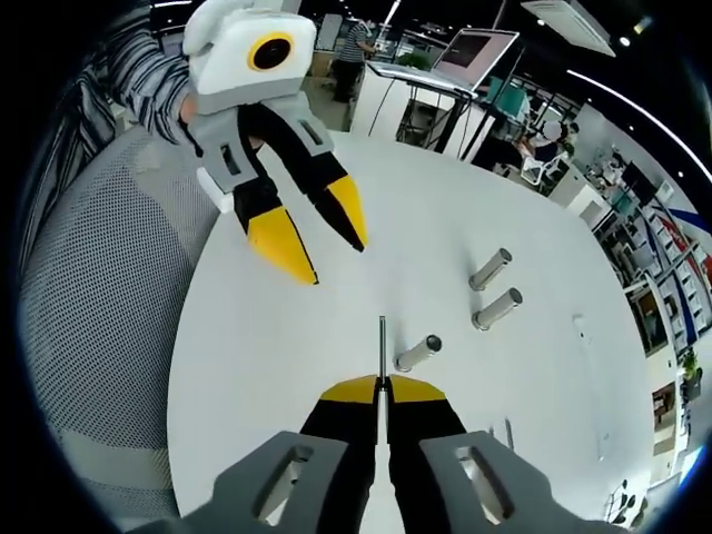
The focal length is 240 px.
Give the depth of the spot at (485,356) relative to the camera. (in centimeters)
Estimated at 22.7 centimeters.
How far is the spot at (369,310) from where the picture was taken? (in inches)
Maybe 9.0 inches.
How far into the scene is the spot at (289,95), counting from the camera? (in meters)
Maybe 0.125 meters.
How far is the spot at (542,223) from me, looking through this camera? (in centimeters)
About 47.5 centimeters.
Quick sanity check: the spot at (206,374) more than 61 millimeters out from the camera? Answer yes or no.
Yes
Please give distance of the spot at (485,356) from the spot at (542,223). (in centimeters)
Best guess: 45.5 centimeters.
